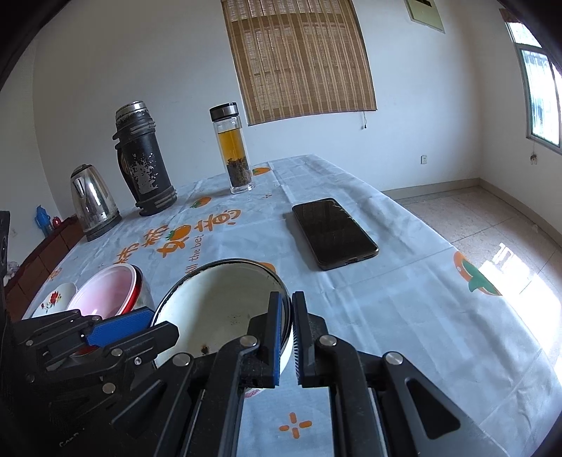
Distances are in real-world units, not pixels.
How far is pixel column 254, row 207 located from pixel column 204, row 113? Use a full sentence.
The direct distance between pixel column 254, row 207 and pixel column 204, row 113 works out to 152.4 centimeters.
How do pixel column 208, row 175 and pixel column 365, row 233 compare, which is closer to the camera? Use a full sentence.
The nearer to the camera, of pixel column 208, row 175 and pixel column 365, row 233, is pixel column 365, row 233.
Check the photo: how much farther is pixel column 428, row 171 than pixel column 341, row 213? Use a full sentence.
Compared with pixel column 341, row 213, pixel column 428, row 171 is farther from the lens by 160.4 centimeters.
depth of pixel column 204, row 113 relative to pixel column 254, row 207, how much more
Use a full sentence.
Relative to the camera, pixel column 204, row 113 is deeper than pixel column 254, row 207 by 102.6 centimeters.
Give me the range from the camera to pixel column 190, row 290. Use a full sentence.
In camera coordinates, pixel column 190, row 290 has a depth of 15.9 centimeters.
